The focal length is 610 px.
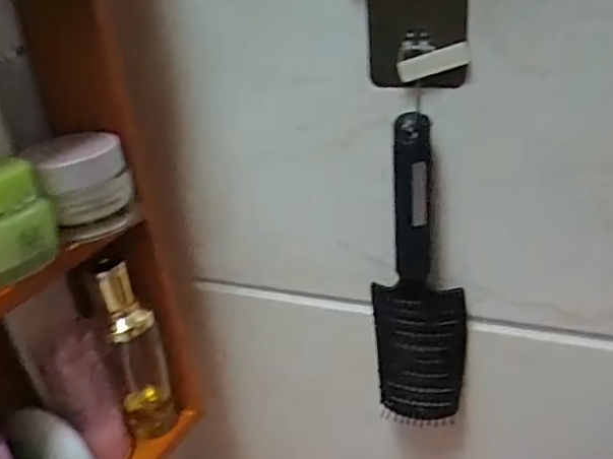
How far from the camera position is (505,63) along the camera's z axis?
39.1 cm

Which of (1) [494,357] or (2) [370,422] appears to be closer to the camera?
(1) [494,357]

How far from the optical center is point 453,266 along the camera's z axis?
1.460 ft

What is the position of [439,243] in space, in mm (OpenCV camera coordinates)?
(95, 10, 435)

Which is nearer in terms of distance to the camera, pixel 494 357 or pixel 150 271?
pixel 494 357

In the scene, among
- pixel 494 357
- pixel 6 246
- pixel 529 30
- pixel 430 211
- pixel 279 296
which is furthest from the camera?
pixel 279 296

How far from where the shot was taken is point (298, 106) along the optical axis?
0.51m

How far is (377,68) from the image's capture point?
1.365ft

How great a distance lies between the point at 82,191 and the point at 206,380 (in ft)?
1.17

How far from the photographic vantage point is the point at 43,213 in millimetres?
366

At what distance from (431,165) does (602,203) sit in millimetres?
116

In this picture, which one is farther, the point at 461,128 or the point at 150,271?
the point at 150,271

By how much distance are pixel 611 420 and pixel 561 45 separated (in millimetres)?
297

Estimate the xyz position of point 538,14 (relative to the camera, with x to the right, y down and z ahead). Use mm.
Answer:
(143, -133, 378)

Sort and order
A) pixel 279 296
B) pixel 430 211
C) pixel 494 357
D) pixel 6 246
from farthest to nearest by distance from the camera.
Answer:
pixel 279 296
pixel 494 357
pixel 430 211
pixel 6 246

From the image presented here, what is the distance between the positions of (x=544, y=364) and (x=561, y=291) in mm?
75

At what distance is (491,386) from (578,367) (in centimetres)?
7.4

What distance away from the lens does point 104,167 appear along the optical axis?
0.38 m

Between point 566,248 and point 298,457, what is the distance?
399 millimetres

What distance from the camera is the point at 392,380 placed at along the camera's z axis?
19.68 inches

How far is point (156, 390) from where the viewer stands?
1.729 feet

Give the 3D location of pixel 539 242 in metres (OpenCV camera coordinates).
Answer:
(0.165, 0.009, 0.434)

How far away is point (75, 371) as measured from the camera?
0.43m
